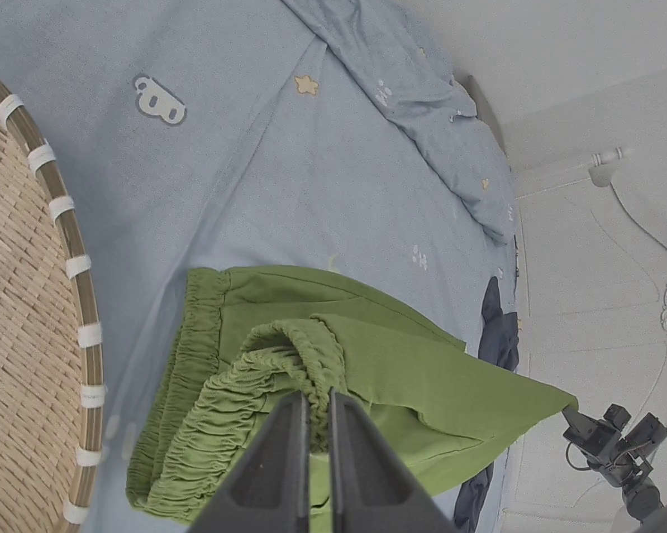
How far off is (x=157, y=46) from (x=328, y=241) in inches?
10.21

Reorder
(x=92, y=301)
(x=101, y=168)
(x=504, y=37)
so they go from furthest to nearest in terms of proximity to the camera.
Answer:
(x=504, y=37) → (x=101, y=168) → (x=92, y=301)

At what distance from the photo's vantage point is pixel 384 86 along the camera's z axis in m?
0.431

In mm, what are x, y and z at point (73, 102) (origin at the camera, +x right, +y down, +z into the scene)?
(-187, -115, 142)

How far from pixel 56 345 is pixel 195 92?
0.744ft

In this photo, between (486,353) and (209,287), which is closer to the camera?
(209,287)

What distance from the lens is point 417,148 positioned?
0.527 metres

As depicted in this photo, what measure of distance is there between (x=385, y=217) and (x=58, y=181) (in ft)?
1.208

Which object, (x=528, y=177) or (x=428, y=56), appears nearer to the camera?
(x=428, y=56)

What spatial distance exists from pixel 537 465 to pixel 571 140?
1376 mm

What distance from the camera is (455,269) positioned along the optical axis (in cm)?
56.8

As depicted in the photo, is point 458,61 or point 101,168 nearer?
point 101,168

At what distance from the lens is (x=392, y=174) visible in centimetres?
44.1

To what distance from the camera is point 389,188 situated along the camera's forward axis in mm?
427

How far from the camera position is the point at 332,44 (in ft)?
1.204

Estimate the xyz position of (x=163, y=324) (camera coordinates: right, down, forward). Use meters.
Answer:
(-0.118, 0.042, 0.182)

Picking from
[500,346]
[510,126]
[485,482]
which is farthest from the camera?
[510,126]

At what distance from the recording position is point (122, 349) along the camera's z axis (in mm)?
158

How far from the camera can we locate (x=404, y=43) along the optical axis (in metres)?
0.469

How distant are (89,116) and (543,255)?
130.0 cm

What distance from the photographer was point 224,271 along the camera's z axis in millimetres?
221

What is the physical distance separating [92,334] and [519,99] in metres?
1.871

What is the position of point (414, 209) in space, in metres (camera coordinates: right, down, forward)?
(0.137, -0.096, 0.475)
